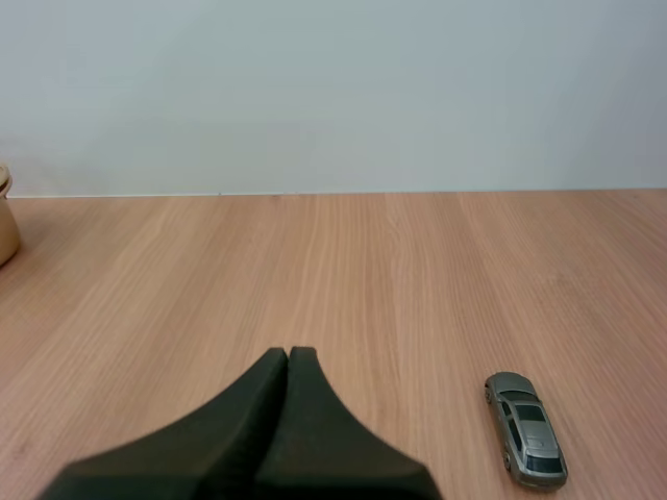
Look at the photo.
(1) Distance of the surface at (640, 248) from the lens?
Solution: 36.9 cm
(2) What's farther from the viewpoint: the surface at (195, 285) or the small silver-grey toy car located at (526, 427)?
Solution: the surface at (195, 285)
(3) i need the depth for the surface at (156, 123)
Solution: 45.0 cm
(4) Find the depth of the surface at (455, 113).
Solution: 42.6 cm
(5) How far does the surface at (287, 270) lie from the point of view of this shot?
Solution: 36.5 cm
